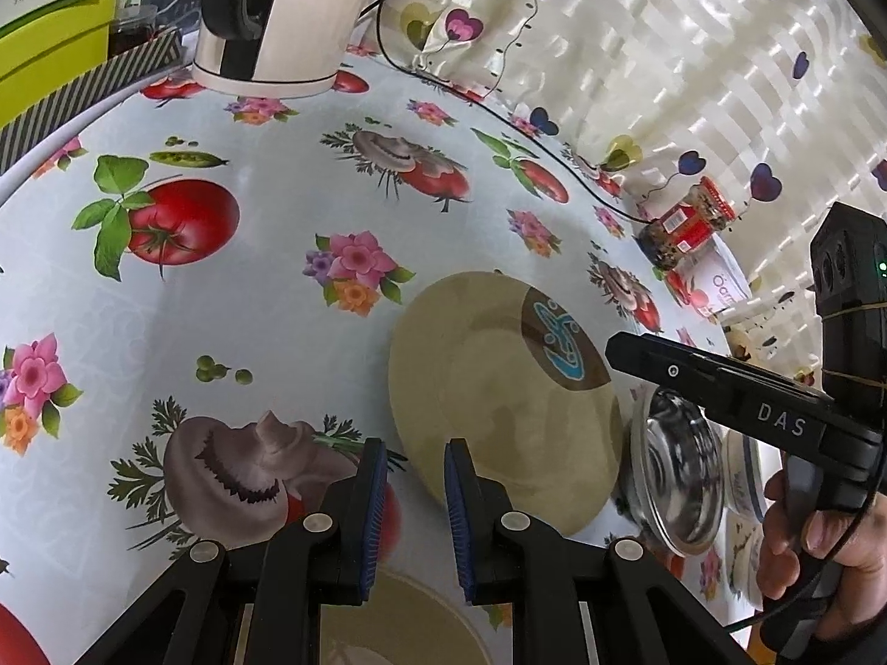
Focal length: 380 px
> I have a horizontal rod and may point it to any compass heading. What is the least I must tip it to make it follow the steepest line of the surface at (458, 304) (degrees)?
16°
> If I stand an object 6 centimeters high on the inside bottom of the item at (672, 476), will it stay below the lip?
Nope
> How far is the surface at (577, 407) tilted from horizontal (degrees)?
16°
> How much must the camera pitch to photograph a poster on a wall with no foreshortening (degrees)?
49°
